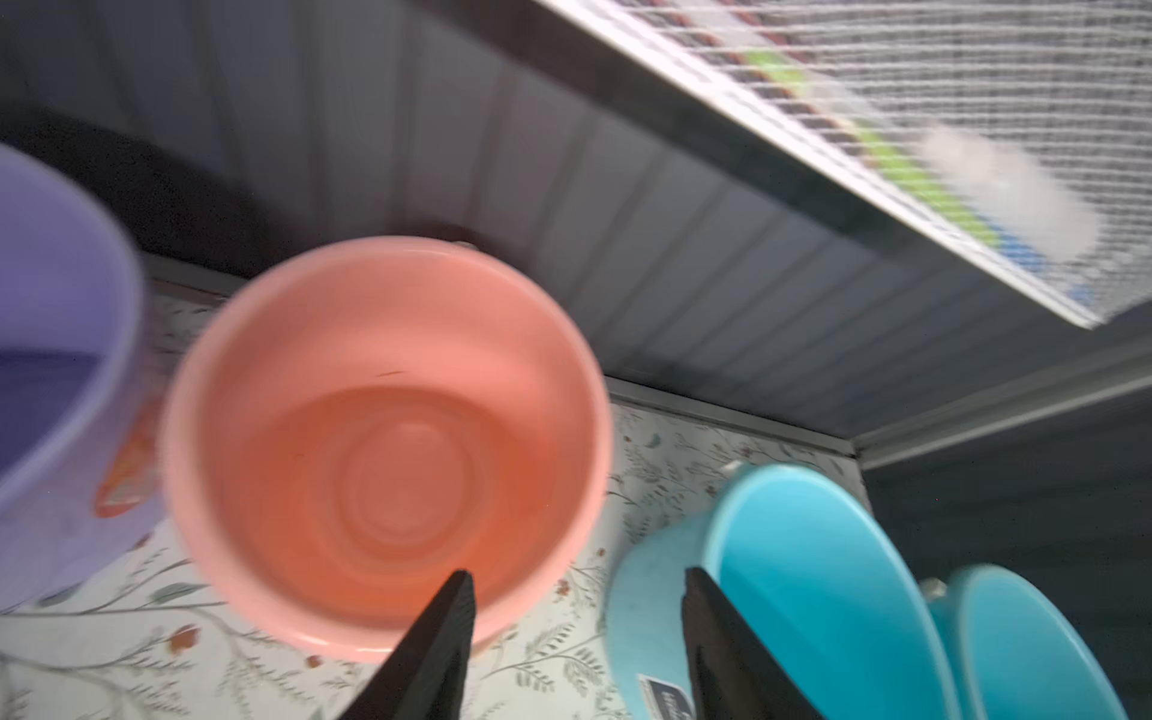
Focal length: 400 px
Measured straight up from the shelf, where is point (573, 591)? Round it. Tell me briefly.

Relative to the shelf, the height of point (573, 591) is 0 cm.

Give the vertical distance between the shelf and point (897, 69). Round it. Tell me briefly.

Relative to the shelf, the height of point (897, 69) is 38 cm.

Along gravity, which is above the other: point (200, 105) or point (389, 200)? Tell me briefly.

The one that's higher is point (200, 105).

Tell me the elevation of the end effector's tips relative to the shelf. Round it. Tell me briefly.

The fingertips are 30 cm off the shelf.

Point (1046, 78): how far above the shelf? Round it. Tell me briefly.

Measured up from the shelf, point (1046, 78) is at 40 cm.

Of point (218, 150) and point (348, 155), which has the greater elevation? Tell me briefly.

Of point (218, 150) and point (348, 155), point (348, 155) is higher.

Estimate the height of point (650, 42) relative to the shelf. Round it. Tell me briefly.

Relative to the shelf, the height of point (650, 42) is 35 cm.

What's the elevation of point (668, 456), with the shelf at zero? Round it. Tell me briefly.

Relative to the shelf, the height of point (668, 456) is 0 cm.

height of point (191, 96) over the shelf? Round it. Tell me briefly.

Measured up from the shelf, point (191, 96) is at 17 cm.

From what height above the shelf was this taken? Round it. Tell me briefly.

The lens's height over the shelf is 40 cm.

